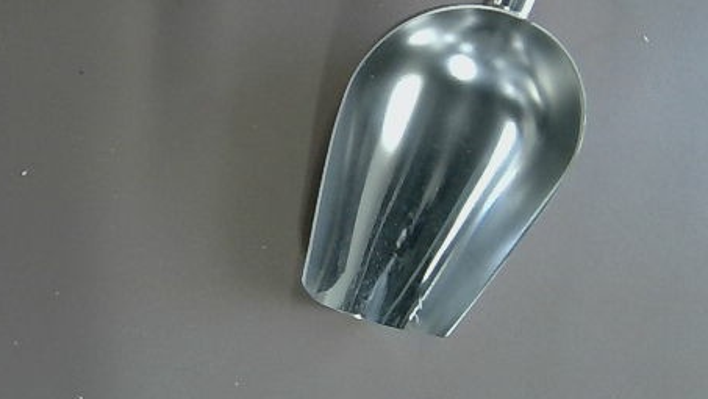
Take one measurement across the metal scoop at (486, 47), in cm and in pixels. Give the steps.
Physical size ~ 7.5 cm
Endpoints: (434, 9), (584, 117)
Size in pixels = sqrt((584 - 434)**2 + (117 - 9)**2) = 185 px
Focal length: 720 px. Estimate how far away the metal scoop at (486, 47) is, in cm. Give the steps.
Depth = focal length * physical size / size in pixels = 720 * 7.5 / 185 = 29.2 cm
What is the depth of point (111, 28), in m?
0.309
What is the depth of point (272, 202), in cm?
32.4
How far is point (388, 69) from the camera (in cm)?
29.0
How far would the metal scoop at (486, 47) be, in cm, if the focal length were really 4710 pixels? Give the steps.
Depth = focal length * physical size / size in pixels = 4710 * 7.5 / 185 = 190.9 cm
